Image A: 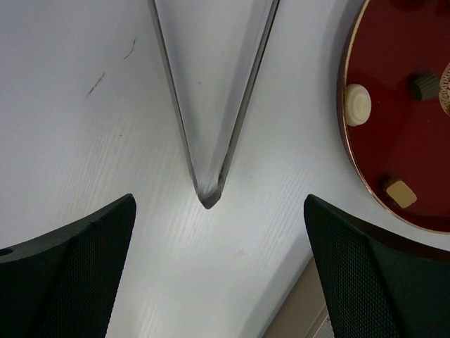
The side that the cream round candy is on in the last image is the right.
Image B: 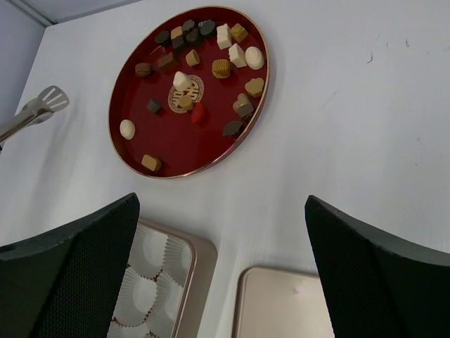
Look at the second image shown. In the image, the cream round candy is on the left.
